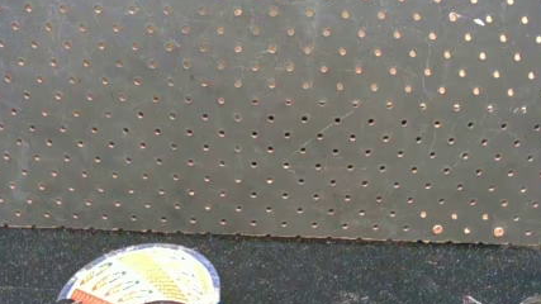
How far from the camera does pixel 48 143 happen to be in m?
0.342

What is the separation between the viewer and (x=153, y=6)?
0.309 m

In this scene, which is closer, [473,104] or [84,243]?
[473,104]

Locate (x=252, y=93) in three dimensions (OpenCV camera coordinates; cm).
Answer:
(-1.4, -4.5, 32.3)

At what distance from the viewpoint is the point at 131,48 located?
1.043ft

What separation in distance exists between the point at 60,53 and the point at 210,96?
119mm

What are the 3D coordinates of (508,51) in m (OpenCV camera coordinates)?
(0.175, -0.074, 0.307)

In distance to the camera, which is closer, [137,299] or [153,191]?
[137,299]

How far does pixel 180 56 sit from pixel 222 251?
158mm

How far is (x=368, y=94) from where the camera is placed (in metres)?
0.320

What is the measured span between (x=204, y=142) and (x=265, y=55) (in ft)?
0.276

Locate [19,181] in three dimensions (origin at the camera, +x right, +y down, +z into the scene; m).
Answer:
(-0.214, 0.026, 0.353)

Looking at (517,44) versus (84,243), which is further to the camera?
(84,243)

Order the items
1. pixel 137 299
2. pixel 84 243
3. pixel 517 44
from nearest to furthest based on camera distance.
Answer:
1. pixel 137 299
2. pixel 517 44
3. pixel 84 243

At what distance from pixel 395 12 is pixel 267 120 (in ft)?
0.400

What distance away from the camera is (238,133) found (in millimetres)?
333

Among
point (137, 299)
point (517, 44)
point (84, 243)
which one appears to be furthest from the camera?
point (84, 243)

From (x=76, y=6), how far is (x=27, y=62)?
0.198 ft

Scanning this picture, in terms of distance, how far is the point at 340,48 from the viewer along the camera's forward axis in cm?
31.1

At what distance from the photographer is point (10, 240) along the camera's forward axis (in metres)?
0.349

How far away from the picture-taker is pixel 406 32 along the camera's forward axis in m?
0.306

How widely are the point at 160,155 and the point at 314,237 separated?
0.483 ft

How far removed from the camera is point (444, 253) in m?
0.339
